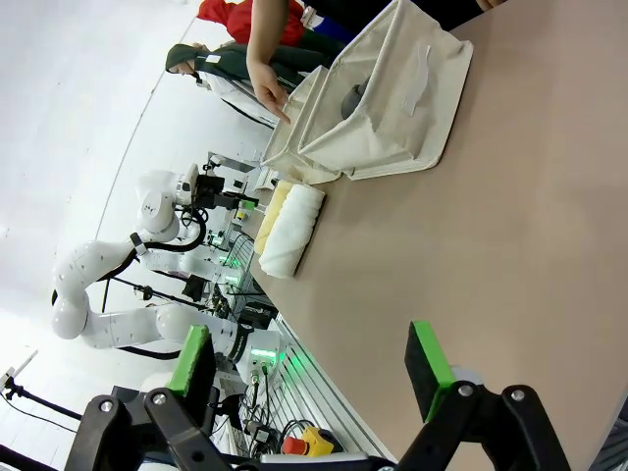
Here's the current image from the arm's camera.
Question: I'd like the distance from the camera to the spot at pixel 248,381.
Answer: The depth is 107.3 cm.

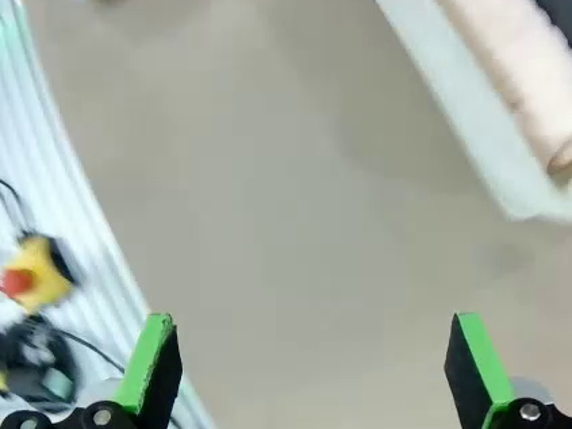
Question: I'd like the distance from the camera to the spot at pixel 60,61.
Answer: The depth is 44.8 cm.

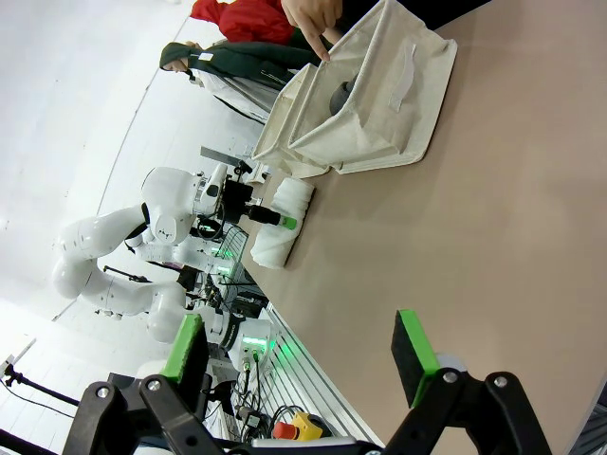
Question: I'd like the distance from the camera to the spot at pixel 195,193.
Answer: The depth is 69.9 cm.

